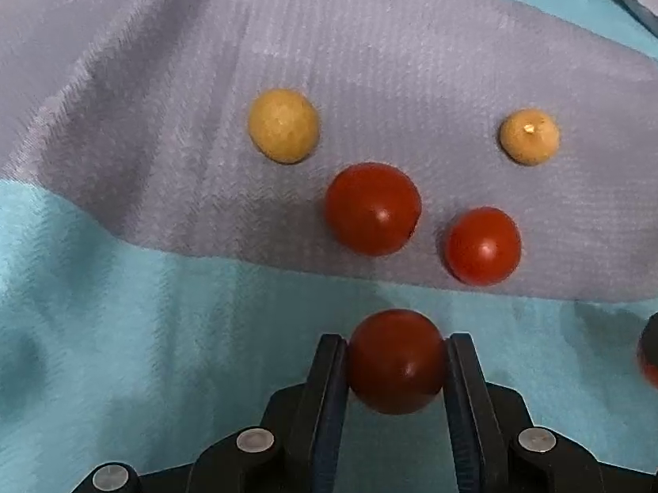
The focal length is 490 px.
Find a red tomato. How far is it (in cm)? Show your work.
Location: (395, 346)
Edge pixels: (396, 309), (396, 414)
Size in pixels = 414 - 309 = 105 px
True size ≈ 2.6 cm
Depth = focal length × true size / size in pixels = 490 × 2.6 / 105 = 12.1 cm
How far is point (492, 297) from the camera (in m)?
0.18
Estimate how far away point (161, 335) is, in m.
0.13
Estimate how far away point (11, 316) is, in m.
0.09
